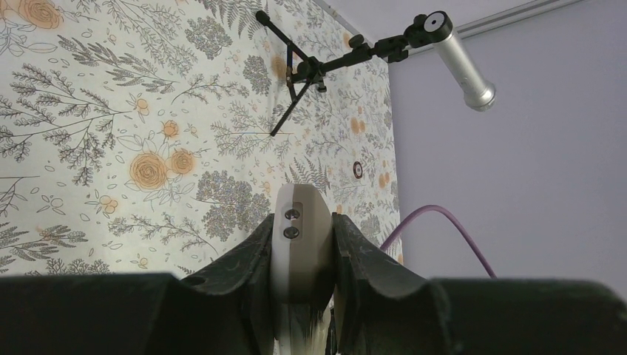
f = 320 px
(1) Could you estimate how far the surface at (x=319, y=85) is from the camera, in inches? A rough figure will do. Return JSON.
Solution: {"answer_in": 23}
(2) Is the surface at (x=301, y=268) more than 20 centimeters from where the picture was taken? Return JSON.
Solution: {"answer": false}
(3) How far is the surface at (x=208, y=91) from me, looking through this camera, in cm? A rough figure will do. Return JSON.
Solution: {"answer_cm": 41}
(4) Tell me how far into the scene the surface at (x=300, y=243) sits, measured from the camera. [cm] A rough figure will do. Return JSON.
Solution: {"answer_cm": 10}
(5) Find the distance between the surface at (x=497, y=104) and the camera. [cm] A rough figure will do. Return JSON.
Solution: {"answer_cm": 81}
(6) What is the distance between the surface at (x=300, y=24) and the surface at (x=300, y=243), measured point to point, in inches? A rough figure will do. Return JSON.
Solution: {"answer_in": 23}
